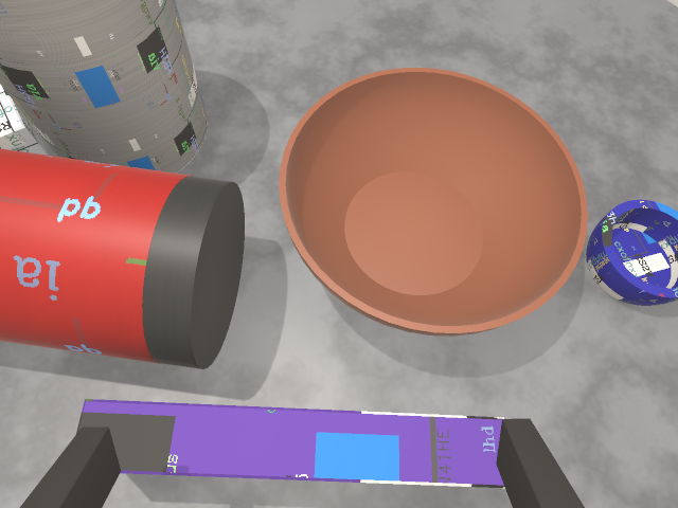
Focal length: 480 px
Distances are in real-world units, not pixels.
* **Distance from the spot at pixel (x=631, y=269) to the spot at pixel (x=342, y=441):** 17 cm
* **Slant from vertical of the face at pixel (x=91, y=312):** 41 deg
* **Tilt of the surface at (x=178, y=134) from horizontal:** 90 deg
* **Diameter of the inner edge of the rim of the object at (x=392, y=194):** 12 cm
